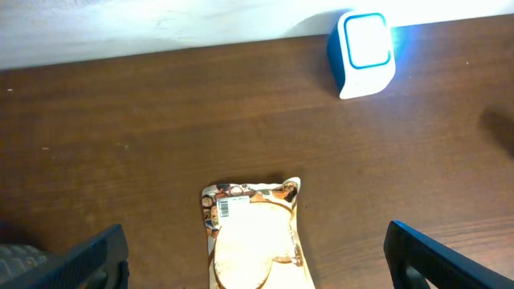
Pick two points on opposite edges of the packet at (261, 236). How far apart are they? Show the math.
Actual size: about 13.2 cm
Edge pixels: (208, 241), (297, 233)
Apparent size = sqrt((297 - 208)^2 + (241 - 233)^2) = 89 px
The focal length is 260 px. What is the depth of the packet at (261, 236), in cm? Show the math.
Depth = focal length * actual size / apparent size = 260 * 13.2 / 89 = 38.6 cm
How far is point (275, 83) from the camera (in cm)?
47.5
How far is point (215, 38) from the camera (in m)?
0.47
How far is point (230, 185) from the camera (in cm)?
40.7
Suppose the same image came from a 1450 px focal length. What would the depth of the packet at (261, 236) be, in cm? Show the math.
Depth = focal length * actual size / apparent size = 1450 * 13.2 / 89 = 215.1 cm
